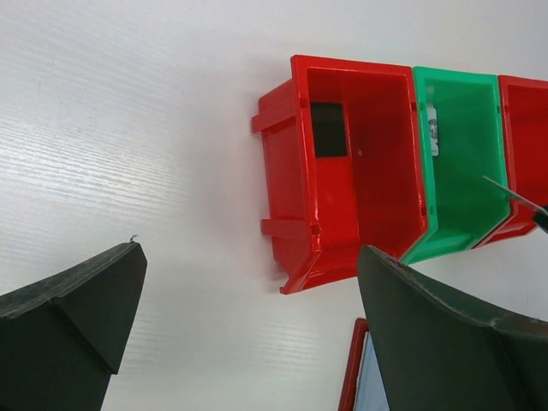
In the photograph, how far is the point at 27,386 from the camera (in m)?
0.075

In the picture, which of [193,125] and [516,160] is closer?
[193,125]

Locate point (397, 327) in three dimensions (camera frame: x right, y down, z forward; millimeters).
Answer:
(35, 34, 105)

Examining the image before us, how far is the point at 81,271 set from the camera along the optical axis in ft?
0.347

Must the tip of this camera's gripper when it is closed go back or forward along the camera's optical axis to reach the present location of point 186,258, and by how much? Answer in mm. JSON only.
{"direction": "forward", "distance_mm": 144}

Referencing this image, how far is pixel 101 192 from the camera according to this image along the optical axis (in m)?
0.264

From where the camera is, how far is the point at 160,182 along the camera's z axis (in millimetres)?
285

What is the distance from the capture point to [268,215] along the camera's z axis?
1.086 ft

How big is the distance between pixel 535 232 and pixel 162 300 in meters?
0.533

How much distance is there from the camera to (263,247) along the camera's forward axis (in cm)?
32.7

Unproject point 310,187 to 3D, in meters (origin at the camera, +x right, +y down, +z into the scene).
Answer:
(0.025, -0.012, 0.264)

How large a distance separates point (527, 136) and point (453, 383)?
48.7cm

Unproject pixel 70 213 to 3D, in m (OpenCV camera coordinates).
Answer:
(-0.142, 0.006, 0.254)

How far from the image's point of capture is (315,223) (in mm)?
264

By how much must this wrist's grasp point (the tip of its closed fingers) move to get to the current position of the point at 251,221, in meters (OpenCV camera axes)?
(-0.010, -0.004, 0.173)

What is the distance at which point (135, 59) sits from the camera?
0.916 ft

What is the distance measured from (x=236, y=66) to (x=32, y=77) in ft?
0.508

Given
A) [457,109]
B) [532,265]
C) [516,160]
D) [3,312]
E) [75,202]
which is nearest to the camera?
[3,312]

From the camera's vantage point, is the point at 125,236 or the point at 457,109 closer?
the point at 125,236

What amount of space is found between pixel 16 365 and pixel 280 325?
0.278 meters

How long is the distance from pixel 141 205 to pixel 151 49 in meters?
0.122

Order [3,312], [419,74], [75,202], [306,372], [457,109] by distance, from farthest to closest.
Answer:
[457,109] > [306,372] > [419,74] > [75,202] > [3,312]

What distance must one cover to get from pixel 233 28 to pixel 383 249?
24.2cm

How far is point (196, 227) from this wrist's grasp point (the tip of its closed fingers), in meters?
0.158

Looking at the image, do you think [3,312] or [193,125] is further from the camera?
[193,125]

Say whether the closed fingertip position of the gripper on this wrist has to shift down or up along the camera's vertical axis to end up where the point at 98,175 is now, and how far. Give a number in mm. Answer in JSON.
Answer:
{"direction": "up", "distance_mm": 40}

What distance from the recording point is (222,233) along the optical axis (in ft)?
1.012
